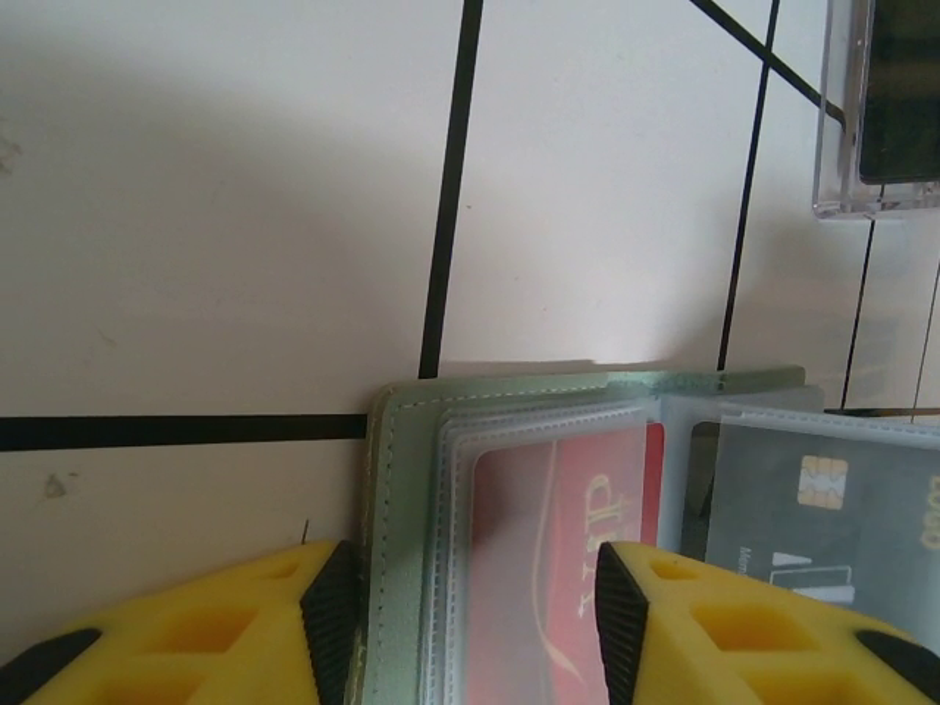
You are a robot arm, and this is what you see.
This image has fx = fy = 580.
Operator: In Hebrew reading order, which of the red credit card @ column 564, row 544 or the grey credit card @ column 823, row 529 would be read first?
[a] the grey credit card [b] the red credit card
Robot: [a] the grey credit card
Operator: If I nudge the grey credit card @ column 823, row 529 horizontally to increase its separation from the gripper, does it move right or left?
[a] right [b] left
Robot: [a] right
